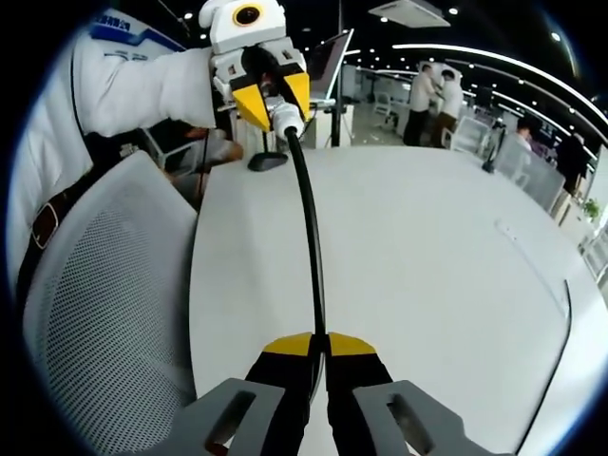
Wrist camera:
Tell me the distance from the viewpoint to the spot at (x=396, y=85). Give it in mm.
3590 mm
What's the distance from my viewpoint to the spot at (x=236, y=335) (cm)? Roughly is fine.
17 cm
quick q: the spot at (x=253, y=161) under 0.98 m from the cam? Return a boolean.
true
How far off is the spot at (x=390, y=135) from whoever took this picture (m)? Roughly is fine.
3.37 m
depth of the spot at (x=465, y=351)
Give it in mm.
145 mm
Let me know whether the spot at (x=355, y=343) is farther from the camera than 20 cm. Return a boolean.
false
